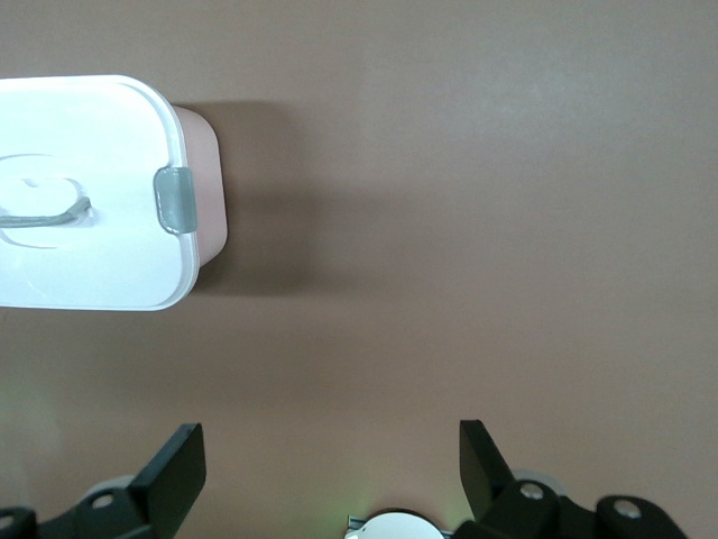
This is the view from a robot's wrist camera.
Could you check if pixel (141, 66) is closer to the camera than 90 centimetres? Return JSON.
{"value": true}
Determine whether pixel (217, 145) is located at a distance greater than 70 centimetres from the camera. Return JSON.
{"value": false}
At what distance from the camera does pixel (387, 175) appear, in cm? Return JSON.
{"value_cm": 54}
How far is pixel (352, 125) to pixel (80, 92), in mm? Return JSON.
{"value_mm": 284}
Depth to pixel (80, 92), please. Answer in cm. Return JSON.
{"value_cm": 41}
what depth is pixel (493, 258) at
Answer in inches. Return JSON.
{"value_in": 22}
